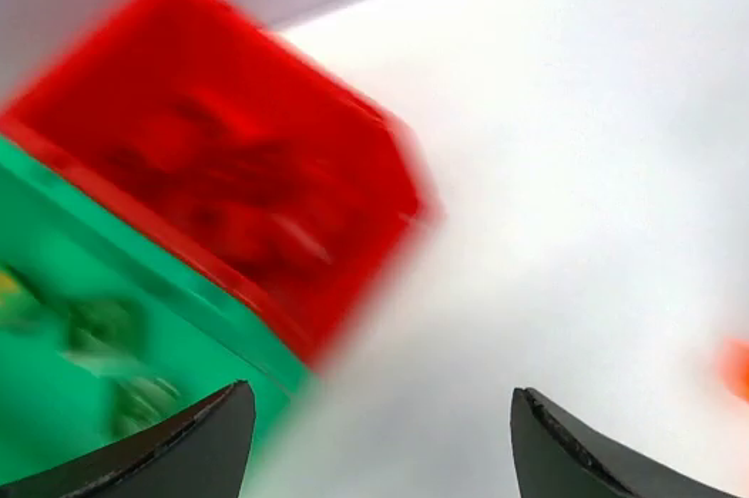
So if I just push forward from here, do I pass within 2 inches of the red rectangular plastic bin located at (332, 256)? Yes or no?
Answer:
no
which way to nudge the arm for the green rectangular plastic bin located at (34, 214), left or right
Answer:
The answer is left.
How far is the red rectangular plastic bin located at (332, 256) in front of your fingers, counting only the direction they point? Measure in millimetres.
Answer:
The red rectangular plastic bin located at (332, 256): 148 millimetres.
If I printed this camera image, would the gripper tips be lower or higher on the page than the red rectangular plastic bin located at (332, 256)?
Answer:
The gripper tips are lower in the camera image.
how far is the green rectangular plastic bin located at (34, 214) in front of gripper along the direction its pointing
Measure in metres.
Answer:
Roughly 0.139 metres ahead of the tips.
